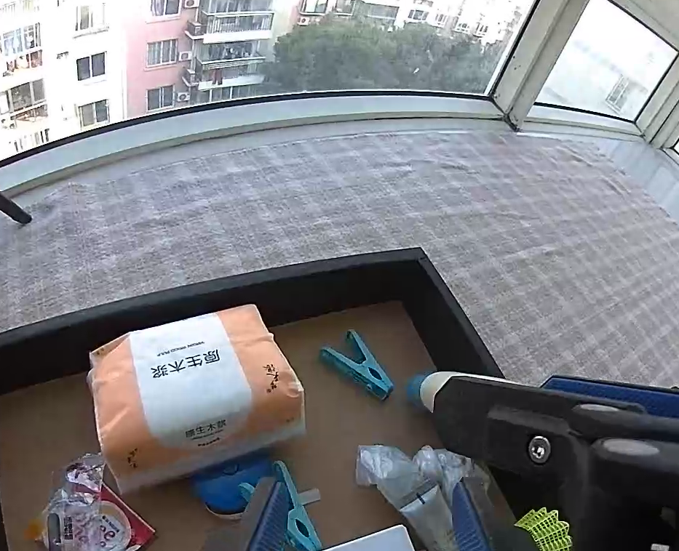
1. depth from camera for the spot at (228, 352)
23 centimeters
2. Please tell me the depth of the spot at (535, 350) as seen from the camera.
36 centimeters
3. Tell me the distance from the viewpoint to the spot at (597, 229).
55 centimeters
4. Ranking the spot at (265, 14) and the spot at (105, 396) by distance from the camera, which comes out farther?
the spot at (265, 14)
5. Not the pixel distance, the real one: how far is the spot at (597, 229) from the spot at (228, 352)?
54 centimeters
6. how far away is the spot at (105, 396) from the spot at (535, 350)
33 centimeters
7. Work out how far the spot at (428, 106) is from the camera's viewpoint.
63 centimeters
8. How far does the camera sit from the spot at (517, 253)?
45 centimeters
